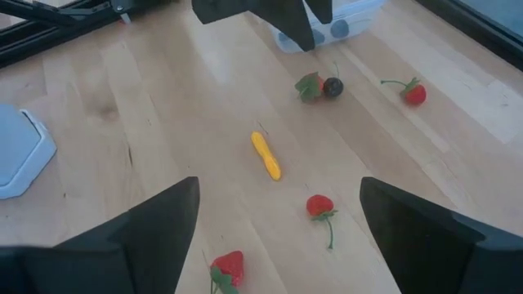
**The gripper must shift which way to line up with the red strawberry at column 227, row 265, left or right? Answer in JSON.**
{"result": "left"}

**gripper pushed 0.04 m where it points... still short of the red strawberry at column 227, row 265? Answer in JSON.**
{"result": true}

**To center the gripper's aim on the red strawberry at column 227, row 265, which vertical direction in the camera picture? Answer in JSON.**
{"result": "down"}

